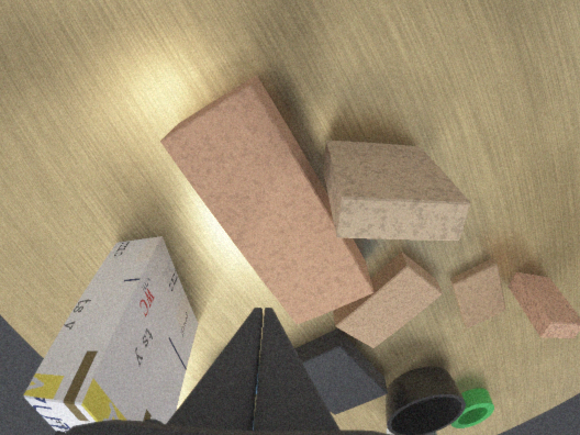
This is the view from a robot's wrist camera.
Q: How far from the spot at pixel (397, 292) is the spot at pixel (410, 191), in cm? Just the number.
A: 10.7
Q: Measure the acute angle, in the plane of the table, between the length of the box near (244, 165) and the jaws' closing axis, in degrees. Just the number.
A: 61
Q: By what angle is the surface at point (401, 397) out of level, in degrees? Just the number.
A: 84
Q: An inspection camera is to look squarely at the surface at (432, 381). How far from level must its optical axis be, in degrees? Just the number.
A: 8
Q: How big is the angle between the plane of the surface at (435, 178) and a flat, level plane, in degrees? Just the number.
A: 90
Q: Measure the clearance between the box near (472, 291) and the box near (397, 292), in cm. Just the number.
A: 1.1
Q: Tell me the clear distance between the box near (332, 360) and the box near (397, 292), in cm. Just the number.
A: 1.1
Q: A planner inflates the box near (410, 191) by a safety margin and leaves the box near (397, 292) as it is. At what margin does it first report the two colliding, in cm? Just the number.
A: 5.3
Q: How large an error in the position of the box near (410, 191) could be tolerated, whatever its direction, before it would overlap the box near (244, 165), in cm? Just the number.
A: 0.5
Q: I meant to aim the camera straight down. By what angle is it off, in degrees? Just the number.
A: 29
